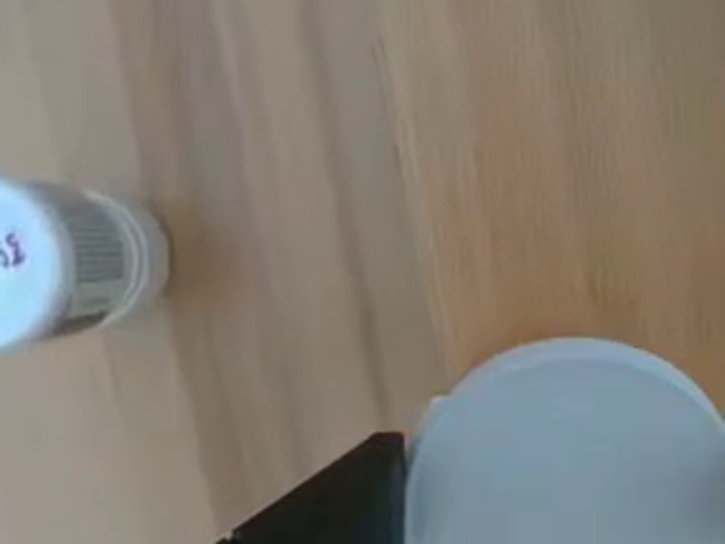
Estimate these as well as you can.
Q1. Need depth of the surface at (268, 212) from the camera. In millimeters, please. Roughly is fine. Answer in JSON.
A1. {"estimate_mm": 227}

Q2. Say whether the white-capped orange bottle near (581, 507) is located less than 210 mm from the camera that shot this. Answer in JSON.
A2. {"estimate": true}

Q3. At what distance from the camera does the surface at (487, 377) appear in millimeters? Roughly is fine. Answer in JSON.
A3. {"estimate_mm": 104}

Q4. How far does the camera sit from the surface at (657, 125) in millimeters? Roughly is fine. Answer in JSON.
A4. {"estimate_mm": 170}

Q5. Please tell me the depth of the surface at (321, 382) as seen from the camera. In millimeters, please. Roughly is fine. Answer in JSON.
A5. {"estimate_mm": 226}

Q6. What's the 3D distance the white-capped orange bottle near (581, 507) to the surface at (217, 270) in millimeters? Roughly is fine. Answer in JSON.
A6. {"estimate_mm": 145}

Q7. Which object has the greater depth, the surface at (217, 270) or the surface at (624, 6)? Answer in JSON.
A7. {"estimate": "surface at (217, 270)"}

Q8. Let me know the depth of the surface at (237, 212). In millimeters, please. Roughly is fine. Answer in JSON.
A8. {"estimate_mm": 228}

